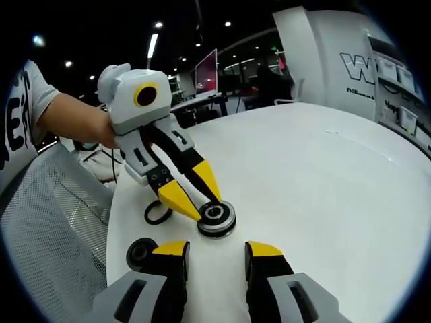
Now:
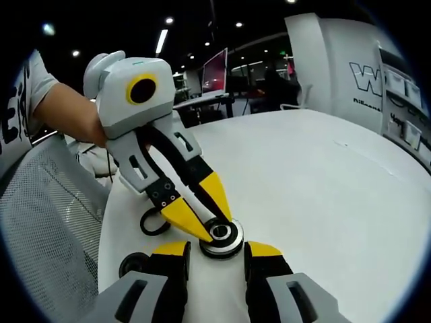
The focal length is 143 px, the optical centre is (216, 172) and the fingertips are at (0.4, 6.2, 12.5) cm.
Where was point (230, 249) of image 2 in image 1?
[223, 226]
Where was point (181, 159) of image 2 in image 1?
[177, 150]
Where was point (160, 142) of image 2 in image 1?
[160, 139]
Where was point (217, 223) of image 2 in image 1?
[211, 205]
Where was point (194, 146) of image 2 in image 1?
[188, 140]
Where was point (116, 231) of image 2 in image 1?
[123, 221]
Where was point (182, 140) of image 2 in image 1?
[178, 137]
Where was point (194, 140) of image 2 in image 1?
[188, 135]
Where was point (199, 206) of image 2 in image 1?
[192, 191]
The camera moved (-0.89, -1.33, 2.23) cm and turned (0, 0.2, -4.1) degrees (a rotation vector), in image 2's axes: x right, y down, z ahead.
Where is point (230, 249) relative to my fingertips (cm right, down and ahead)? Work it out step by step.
In image 1: (223, 226)
Lens distortion: too large to triangulate
Estimated depth ≈ 10.7 cm
Right of the camera ≈ 1.1 cm
Down from the camera ≈ 6.5 cm
Offset = (right, down, depth) - fingertips = (1.1, 6.5, 10.7) - (0.4, 6.2, 12.5) = (0.7, 0.3, -1.8) cm
Would the fingertips close on that exact spot? yes
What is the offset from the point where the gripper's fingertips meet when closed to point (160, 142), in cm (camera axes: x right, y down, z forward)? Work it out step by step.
In image 1: (160, 139)
Lens distortion: small
Corrected for the turn = (160, 139) rotated by (0, -0.2, 4.1) degrees = (162, 135)
Parallax in y = 135 - 142 = -7 px, too small to triangulate
Estimated depth ≈ 13.8 cm
Right of the camera ≈ -5.8 cm
Down from the camera ≈ -3.1 cm
Offset = (right, down, depth) - fingertips = (-5.8, -3.1, 13.8) - (0.4, 6.2, 12.5) = (-6.2, -9.3, 1.3) cm
Would the fingertips close on that exact spot? no
